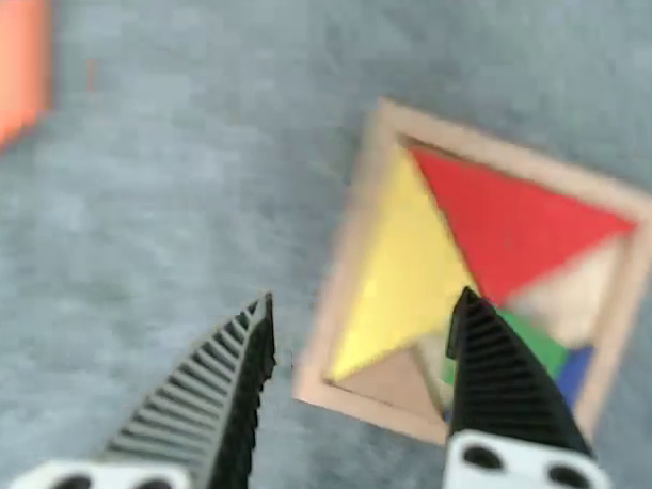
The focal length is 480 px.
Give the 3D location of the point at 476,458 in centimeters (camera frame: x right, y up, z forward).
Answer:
(2.3, -3.3, 7.5)

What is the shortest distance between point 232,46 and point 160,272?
3.70 inches

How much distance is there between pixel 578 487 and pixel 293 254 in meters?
0.14

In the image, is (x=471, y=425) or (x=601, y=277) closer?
(x=471, y=425)

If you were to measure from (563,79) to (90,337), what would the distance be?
0.715ft

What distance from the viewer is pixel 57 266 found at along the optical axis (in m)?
0.19

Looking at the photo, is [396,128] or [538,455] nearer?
[538,455]

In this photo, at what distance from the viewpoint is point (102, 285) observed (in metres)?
0.20

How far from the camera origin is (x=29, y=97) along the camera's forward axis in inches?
7.00

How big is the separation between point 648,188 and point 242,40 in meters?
0.17

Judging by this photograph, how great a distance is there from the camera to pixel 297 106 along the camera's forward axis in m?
0.19

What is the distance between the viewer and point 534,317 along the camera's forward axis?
0.20 m

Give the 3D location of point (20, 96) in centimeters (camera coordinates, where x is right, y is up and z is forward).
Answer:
(-11.2, 5.4, 17.8)

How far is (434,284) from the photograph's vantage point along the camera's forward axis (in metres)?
0.19

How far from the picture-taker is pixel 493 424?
8.1cm

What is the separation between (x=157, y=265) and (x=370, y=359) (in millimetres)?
94

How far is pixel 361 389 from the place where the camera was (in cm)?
19.2

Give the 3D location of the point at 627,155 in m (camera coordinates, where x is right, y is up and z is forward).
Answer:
(0.124, 0.036, 0.199)

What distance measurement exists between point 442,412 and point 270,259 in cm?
9.4

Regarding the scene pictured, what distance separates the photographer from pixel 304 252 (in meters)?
0.20
